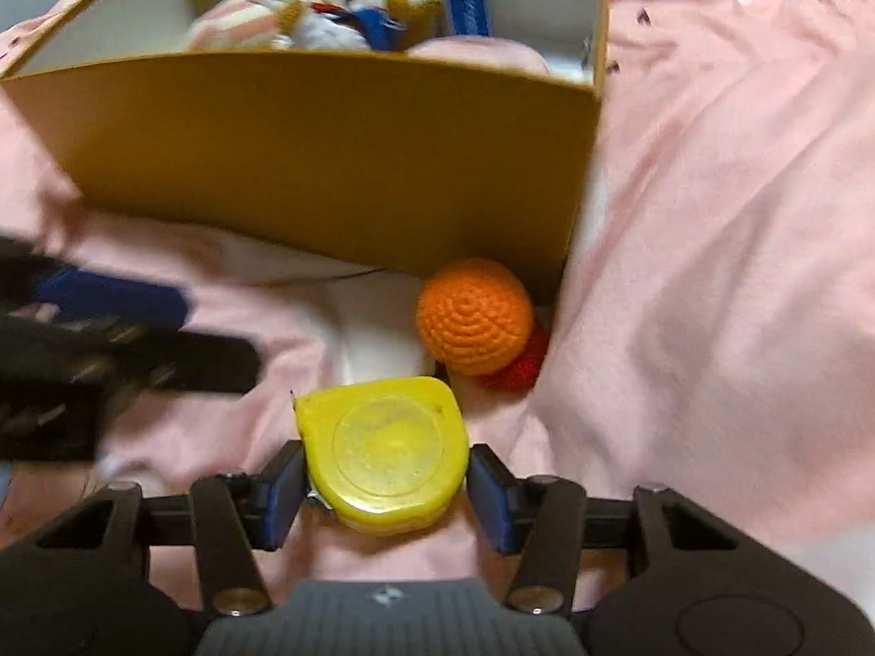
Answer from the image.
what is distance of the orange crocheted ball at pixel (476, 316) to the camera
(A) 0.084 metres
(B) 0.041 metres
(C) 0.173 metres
C
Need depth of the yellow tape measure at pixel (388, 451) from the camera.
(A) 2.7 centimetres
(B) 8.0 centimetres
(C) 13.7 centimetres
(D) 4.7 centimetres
C
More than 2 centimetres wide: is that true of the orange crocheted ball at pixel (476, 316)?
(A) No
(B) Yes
B
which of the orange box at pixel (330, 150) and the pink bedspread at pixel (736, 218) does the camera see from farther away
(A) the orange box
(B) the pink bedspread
A
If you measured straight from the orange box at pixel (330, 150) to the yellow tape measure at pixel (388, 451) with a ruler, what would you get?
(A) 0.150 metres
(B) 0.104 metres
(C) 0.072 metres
B
